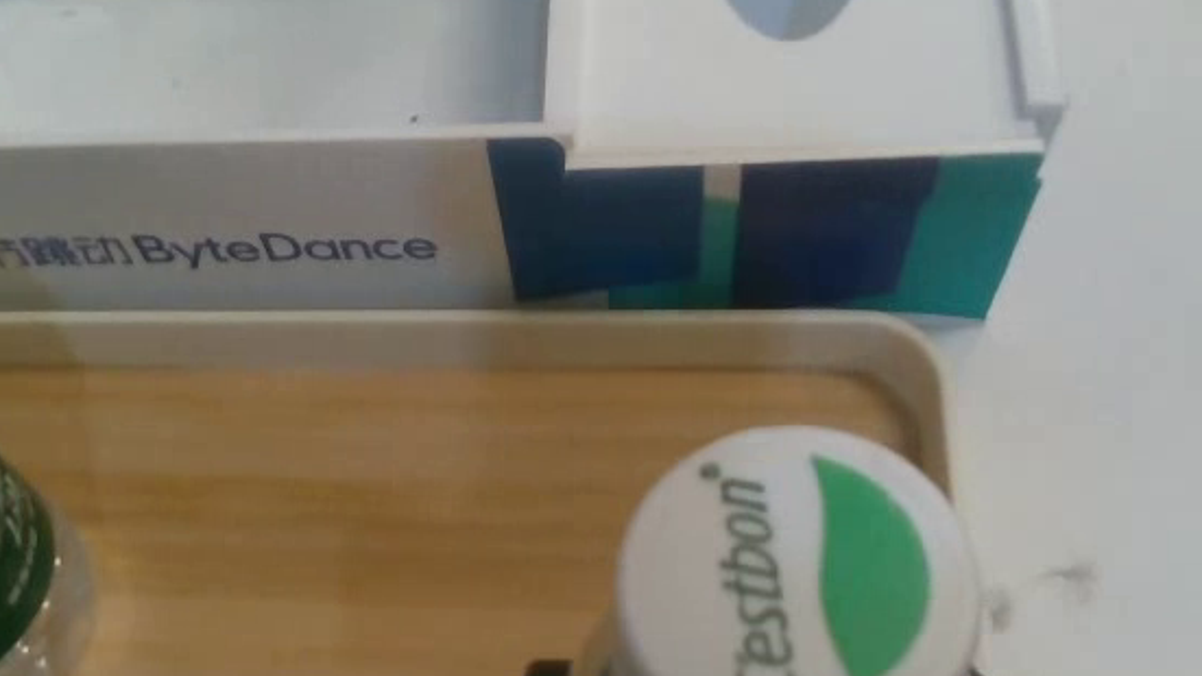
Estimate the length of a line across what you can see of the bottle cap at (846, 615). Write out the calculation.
Actual size: about 3.4 cm
Edge pixels: (618, 607), (978, 621)
Apparent size = sqrt((978 - 618)^2 + (621 - 607)^2) = 360 px
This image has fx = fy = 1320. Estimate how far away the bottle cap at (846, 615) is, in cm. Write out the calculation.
Depth = focal length * actual size / apparent size = 1320 * 3.4 / 360 = 12.5 cm
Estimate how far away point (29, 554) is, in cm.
29.3
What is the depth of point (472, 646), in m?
0.316
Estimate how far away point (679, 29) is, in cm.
30.5
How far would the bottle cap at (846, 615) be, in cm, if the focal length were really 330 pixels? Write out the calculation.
Depth = focal length * actual size / apparent size = 330 * 3.4 / 360 = 3.1 cm
